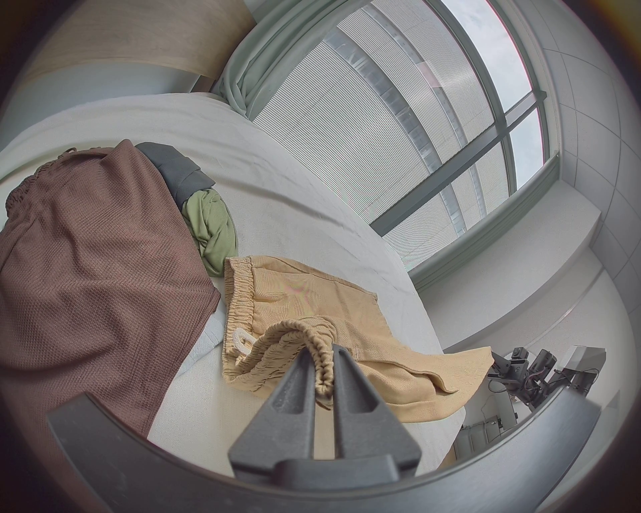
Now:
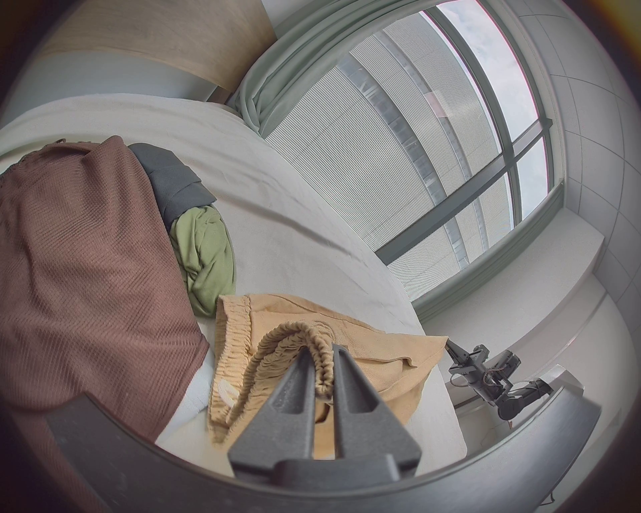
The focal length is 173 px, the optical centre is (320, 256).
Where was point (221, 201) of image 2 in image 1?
[218, 184]
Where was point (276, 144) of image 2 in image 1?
[264, 125]
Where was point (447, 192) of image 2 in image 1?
[442, 162]
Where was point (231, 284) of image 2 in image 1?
[235, 249]
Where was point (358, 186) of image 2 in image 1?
[348, 160]
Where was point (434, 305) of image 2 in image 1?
[432, 273]
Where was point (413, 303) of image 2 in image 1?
[410, 271]
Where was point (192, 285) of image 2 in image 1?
[203, 251]
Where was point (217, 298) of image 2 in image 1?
[224, 259]
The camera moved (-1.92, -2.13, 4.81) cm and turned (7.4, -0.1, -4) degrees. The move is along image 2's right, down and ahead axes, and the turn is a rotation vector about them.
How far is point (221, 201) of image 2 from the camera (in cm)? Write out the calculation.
Same point in image 1: (218, 184)
Lens distortion: too large to triangulate
Depth: about 28.6 cm
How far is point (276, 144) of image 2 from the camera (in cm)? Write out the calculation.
Same point in image 1: (264, 125)
Lens distortion: too large to triangulate
Depth: about 94.7 cm
